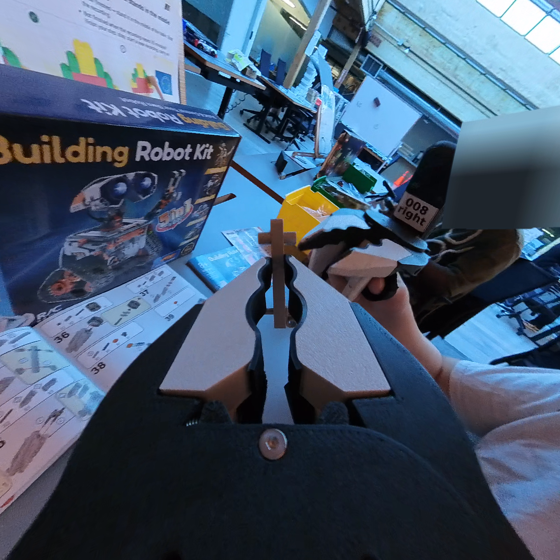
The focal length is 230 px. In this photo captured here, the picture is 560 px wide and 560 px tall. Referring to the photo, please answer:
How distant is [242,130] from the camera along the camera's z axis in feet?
12.581

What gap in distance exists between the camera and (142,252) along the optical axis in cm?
31.3

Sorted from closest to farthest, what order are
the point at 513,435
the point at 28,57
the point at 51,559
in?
the point at 51,559
the point at 28,57
the point at 513,435

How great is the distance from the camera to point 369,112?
3.292 m

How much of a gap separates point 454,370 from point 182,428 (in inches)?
18.05

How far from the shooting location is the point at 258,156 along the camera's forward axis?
1.066 metres

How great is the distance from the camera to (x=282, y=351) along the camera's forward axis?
0.400 m

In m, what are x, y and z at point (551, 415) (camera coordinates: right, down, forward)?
(0.311, 0.156, 0.269)

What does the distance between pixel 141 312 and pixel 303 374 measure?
0.318m

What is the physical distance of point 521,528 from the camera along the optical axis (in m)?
0.215

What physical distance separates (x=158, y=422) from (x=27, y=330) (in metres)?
0.291

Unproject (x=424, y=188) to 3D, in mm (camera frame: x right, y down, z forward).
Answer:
(143, -90, 233)

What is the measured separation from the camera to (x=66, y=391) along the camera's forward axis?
0.219 metres

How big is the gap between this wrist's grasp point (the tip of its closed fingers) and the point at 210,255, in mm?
336

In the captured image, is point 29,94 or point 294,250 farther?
point 294,250

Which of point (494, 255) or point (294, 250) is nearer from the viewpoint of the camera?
point (294, 250)

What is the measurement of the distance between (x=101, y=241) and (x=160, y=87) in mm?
242

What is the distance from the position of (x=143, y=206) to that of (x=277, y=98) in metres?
4.931

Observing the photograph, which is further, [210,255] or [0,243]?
[210,255]

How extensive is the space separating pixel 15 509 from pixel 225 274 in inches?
13.37

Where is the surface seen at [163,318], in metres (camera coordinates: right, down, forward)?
(-0.163, 0.054, 0.330)

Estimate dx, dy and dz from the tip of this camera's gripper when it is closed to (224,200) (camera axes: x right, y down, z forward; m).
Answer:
(-0.151, -0.202, 0.490)

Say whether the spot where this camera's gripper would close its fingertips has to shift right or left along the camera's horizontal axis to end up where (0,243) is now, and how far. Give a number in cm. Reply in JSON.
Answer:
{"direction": "left", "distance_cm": 20.0}

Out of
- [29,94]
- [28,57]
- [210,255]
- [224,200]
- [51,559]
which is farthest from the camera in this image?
[224,200]

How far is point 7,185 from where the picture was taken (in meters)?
0.148

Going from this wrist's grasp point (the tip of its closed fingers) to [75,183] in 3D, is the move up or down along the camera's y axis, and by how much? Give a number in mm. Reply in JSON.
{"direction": "up", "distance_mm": 60}

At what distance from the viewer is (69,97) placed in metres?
0.165
